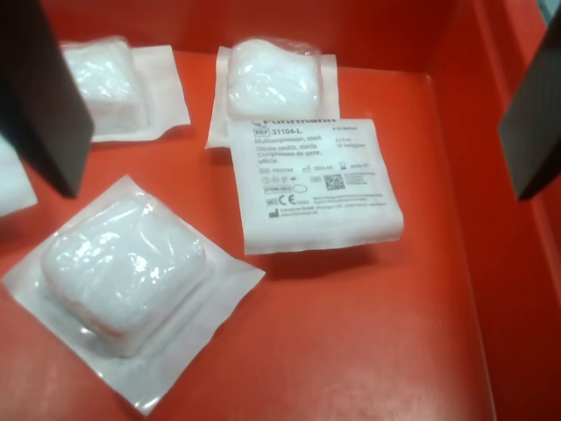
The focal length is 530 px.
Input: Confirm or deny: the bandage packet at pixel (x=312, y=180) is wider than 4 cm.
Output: yes
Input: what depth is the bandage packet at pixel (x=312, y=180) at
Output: roughly 23.7 cm
